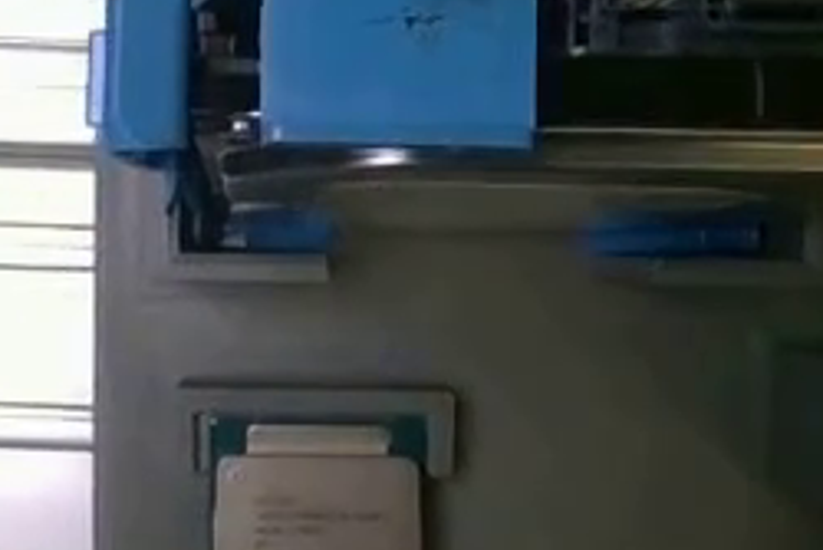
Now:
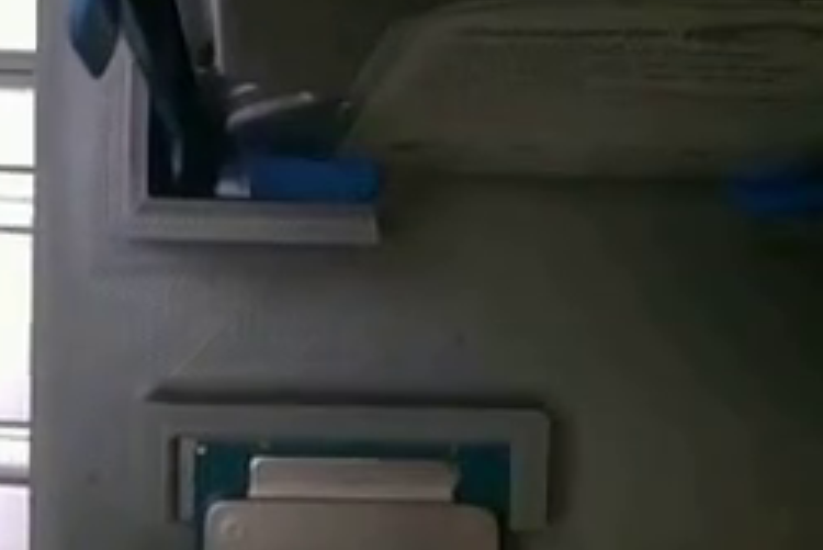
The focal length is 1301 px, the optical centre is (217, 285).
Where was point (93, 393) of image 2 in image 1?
[137, 384]
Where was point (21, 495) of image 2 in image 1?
[87, 458]
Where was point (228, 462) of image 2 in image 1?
[232, 430]
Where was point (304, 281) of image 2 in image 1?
[284, 304]
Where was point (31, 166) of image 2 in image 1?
[92, 225]
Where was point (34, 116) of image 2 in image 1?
[94, 191]
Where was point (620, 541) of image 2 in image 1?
[508, 484]
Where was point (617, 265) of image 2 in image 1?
[502, 290]
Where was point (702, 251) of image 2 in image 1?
[562, 281]
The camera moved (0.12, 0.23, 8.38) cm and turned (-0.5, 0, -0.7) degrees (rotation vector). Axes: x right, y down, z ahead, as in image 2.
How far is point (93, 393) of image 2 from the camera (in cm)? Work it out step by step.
In image 1: (137, 384)
Lens distortion: small
Corrected for the turn = (137, 384) rotated by (0.5, 0, 0.7) degrees = (136, 372)
Shift in x = 136 - 93 = 43 px
Pixels from centre = 136 - 217 = -81 px
Depth = (focal length × move right - pixels from centre × move ahead) / shift = (1301 × 0.12 - (-81) × 8.38) / 43 = (156.12 - (-678.78)) / 43 = 834.9 / 43 = 19.4 cm
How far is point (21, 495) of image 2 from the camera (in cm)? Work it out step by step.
In image 1: (87, 458)
Lens distortion: small
Corrected for the turn = (87, 458) rotated by (0.5, 0, 0.7) degrees = (85, 445)
Shift in x = 85 - 21 = 64 px
Pixels from centre = 85 - 217 = -132 px
Depth = (focal length × move right - pixels from centre × move ahead) / shift = (1301 × 0.12 - (-132) × 8.38) / 64 = (156.12 - (-1106.16)) / 64 = 1262.28 / 64 = 19.7 cm
